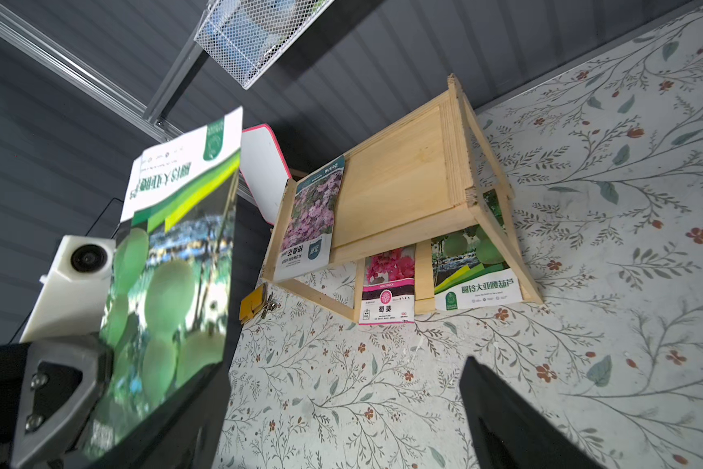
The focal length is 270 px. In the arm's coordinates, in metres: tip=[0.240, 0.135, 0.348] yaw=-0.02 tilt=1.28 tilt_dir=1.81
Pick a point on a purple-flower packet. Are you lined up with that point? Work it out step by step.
Purple-flower packet: at (312, 220)
Where the gripper would land if lowered vertically: (559, 450)
Offset right in the image: about -0.164 m
Offset up in the image: about 0.239 m
Image right, in the arm's axes = (cos(yaw), sin(yaw)) = (cos(-0.02), sin(-0.02)) = (1.000, -0.020)
Image up, in the arm's axes = (-sin(yaw), cos(yaw)) = (0.020, 1.000)
Move = offset right * image right + offset up * image up = -0.164 * (1.000, -0.020) + 0.239 * (0.020, 1.000) = (-0.159, 0.242) m
Target = tip + move = (0.240, 0.135) + (-0.159, 0.242) = (0.081, 0.377) m
Distance to move = sqrt((-0.159)^2 + 0.242^2) = 0.290 m
Lined up (within 0.02 m)? 0.290 >= 0.02, so no
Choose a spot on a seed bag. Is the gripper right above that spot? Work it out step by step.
Seed bag: at (176, 257)
Where the gripper would land if lowered vertically: (559, 450)
Offset right in the image: about -0.086 m
Offset up in the image: about 0.061 m
Image right, in the arm's axes = (cos(yaw), sin(yaw)) = (cos(-0.02), sin(-0.02)) = (1.000, -0.020)
Image up, in the arm's axes = (-sin(yaw), cos(yaw)) = (0.020, 1.000)
Move = offset right * image right + offset up * image up = -0.086 * (1.000, -0.020) + 0.061 * (0.020, 1.000) = (-0.085, 0.063) m
Target = tip + move = (0.240, 0.135) + (-0.085, 0.063) = (0.155, 0.198) m
Distance to move = sqrt((-0.085)^2 + 0.063^2) = 0.106 m
Lined up (within 0.02 m)? 0.106 >= 0.02, so no
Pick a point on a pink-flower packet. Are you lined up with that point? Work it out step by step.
Pink-flower packet: at (387, 282)
Where the gripper would land if lowered vertically: (559, 450)
Offset right in the image: about -0.171 m
Offset up in the image: about 0.236 m
Image right, in the arm's axes = (cos(yaw), sin(yaw)) = (cos(-0.02), sin(-0.02)) = (1.000, -0.020)
Image up, in the arm's axes = (-sin(yaw), cos(yaw)) = (0.020, 1.000)
Move = offset right * image right + offset up * image up = -0.171 * (1.000, -0.020) + 0.236 * (0.020, 1.000) = (-0.166, 0.239) m
Target = tip + move = (0.240, 0.135) + (-0.166, 0.239) = (0.074, 0.374) m
Distance to move = sqrt((-0.166)^2 + 0.239^2) = 0.291 m
Lined up (within 0.02 m)? 0.291 >= 0.02, so no
